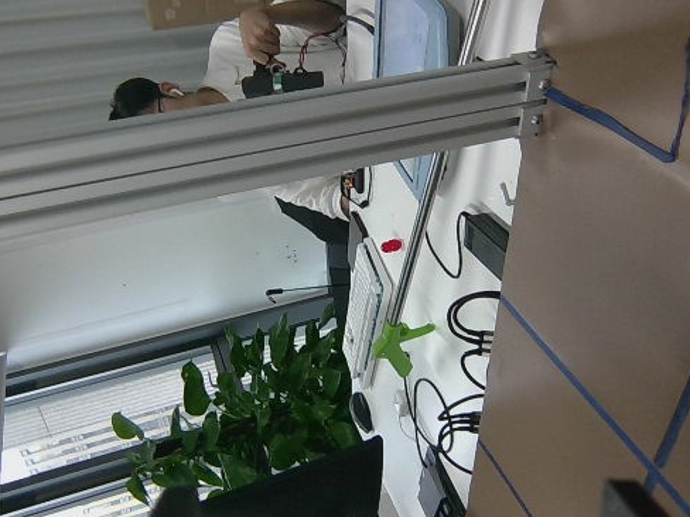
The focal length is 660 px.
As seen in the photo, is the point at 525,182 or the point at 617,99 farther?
the point at 525,182

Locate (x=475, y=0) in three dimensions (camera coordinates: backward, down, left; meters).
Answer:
(-0.703, -0.276, -0.140)

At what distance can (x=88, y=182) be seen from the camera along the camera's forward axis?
0.447 metres

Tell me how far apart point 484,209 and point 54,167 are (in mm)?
563

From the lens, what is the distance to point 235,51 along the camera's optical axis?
1.559 meters

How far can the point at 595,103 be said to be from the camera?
0.498m

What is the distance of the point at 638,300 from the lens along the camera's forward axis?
1.659ft

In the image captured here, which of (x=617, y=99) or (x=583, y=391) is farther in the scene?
(x=583, y=391)

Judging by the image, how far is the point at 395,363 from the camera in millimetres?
1113

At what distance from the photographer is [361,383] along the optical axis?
1597mm

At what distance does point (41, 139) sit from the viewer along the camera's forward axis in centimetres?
43.6

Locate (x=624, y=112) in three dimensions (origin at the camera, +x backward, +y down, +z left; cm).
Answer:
(-47.3, -10.5, -20.1)

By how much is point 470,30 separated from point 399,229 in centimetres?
47.7

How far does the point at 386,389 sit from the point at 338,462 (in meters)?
0.424

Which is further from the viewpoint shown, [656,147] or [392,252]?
[392,252]

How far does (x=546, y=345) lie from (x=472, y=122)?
24.7 centimetres

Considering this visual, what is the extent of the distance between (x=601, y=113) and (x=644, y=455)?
0.924ft

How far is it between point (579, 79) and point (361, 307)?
3.017ft

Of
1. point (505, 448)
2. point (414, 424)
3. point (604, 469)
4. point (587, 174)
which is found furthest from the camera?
point (414, 424)

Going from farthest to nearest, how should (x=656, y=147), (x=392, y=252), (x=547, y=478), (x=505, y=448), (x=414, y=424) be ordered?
(x=414, y=424) > (x=392, y=252) > (x=505, y=448) > (x=547, y=478) > (x=656, y=147)

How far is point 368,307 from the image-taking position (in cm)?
133.5

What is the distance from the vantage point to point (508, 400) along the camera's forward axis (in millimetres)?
751

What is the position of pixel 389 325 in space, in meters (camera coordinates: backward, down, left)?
(-1.041, 0.106, -0.071)
